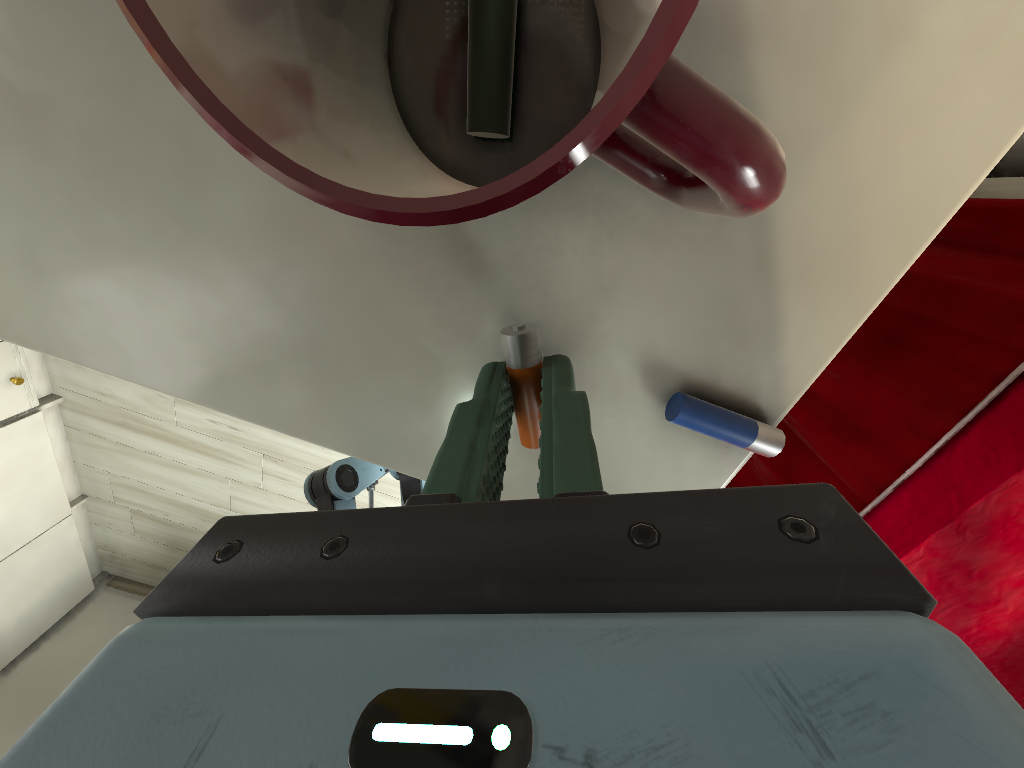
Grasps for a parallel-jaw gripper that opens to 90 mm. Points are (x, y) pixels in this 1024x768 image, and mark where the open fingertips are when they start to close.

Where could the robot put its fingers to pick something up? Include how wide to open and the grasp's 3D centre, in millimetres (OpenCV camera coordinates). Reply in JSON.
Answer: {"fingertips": [[700, 448], [743, 385]], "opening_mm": 36, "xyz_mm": [95, 16, 171]}

